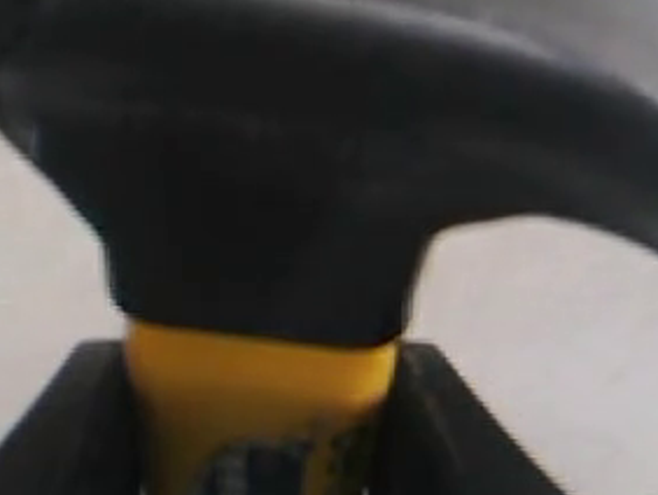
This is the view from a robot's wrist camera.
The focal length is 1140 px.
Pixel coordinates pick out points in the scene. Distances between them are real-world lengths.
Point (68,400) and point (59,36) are 0.039m apart.
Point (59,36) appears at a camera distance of 0.073m.
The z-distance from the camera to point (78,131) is 0.077m.
